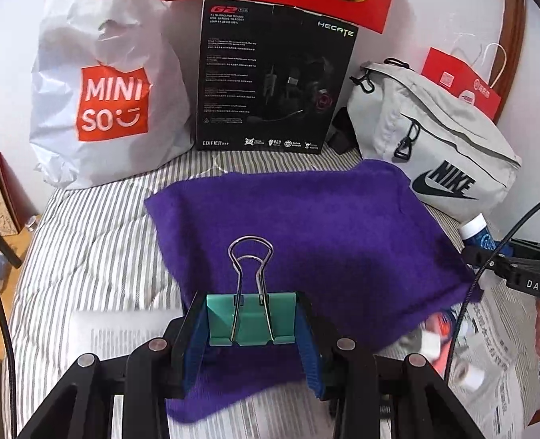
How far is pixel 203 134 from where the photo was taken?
341mm

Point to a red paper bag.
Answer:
[463,82]

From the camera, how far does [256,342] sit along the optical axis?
105mm

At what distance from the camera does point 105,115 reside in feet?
0.651

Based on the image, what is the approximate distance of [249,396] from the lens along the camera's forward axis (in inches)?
6.02

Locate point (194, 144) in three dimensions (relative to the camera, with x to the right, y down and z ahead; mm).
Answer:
(-118, -122, 367)

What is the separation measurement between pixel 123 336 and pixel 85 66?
269 mm

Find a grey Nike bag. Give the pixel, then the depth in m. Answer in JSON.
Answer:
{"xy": [434, 146], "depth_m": 0.314}

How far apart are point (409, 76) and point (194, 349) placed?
418 mm

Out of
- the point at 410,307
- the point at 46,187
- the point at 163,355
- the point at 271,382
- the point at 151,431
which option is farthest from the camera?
the point at 46,187

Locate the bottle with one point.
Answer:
[478,233]

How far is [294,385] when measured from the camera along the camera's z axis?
16.5 cm

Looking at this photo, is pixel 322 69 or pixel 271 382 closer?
pixel 271 382

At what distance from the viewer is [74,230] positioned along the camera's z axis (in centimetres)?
22.4

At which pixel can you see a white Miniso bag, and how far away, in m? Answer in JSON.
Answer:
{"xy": [106, 94], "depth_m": 0.186}

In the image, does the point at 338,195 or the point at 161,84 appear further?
the point at 338,195

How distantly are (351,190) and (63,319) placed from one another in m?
0.375

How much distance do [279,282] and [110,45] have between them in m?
0.269

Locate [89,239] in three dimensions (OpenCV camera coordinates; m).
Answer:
(-0.202, 0.019, 0.222)

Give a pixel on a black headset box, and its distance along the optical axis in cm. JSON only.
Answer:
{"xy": [270, 77], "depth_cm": 29.6}

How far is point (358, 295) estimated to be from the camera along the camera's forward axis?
9.04 inches

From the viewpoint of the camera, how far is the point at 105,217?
246 millimetres

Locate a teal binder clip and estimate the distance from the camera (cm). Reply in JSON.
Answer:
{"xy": [252, 323], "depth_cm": 10.4}
